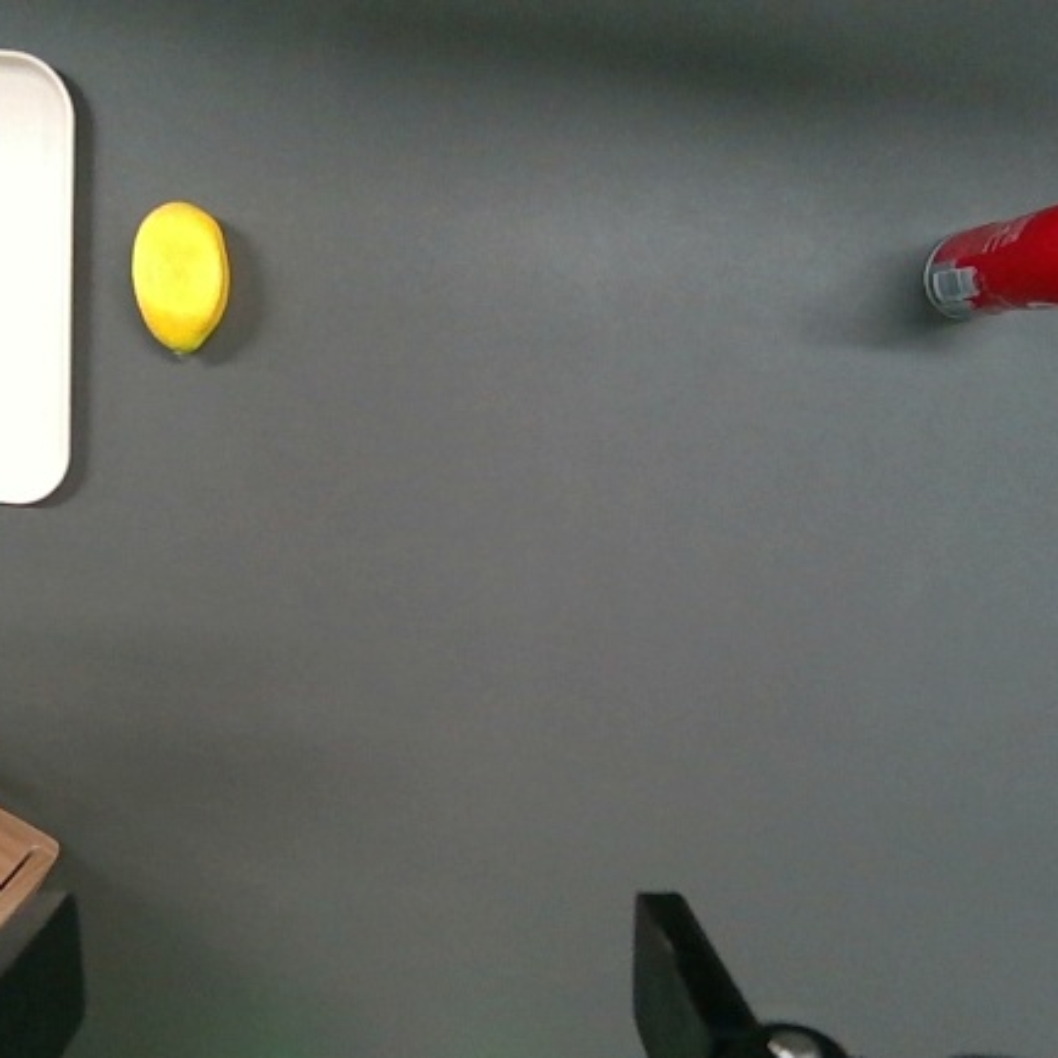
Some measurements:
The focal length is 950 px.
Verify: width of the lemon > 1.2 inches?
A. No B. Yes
B.
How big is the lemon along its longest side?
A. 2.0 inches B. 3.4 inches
B.
